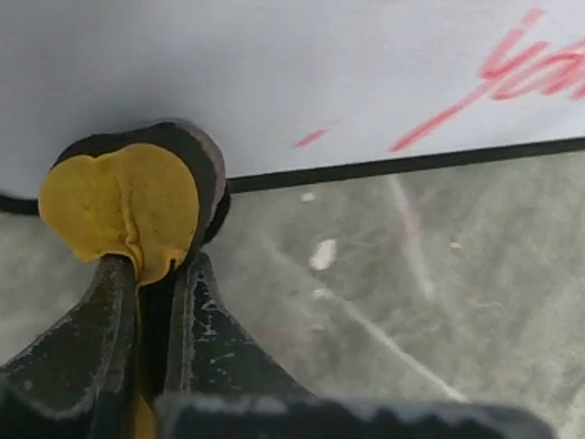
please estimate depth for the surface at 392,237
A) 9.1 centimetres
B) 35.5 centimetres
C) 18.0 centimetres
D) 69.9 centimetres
C)
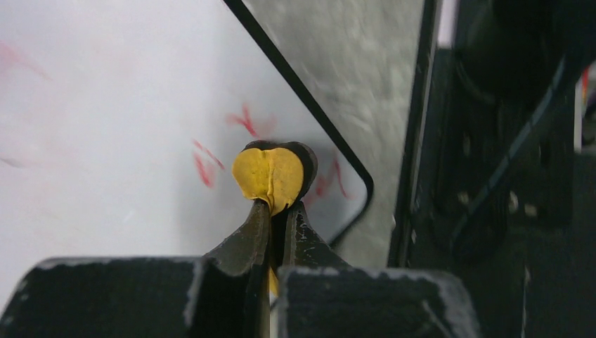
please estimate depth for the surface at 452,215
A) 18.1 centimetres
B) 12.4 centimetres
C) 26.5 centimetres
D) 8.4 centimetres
A)
